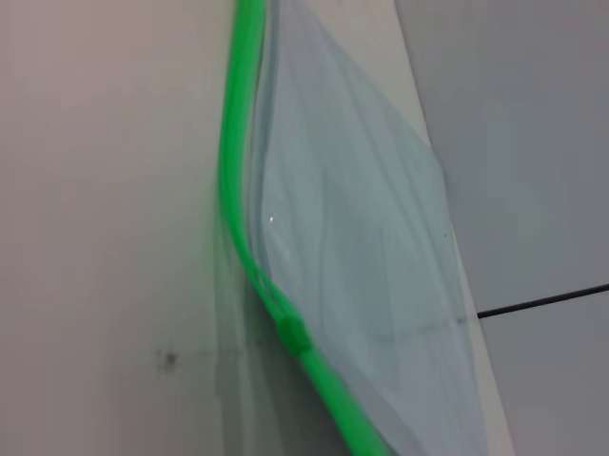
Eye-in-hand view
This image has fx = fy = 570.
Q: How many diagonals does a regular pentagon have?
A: Five diagonals
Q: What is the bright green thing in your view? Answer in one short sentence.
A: It looks like the green edging or zip closure of a translucent plastic pouch.
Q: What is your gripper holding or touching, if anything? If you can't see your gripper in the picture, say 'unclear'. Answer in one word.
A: Unclear
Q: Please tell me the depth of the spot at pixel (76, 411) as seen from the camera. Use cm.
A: 16
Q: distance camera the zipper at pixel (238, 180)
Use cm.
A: 24
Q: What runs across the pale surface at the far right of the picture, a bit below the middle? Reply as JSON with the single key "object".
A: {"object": "thin dark line or seam"}
